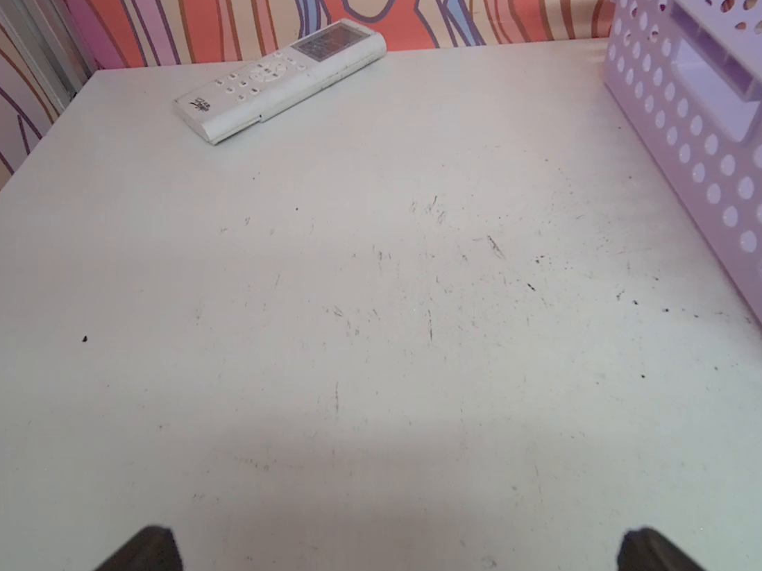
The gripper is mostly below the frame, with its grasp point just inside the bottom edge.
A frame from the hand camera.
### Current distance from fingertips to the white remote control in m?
0.318

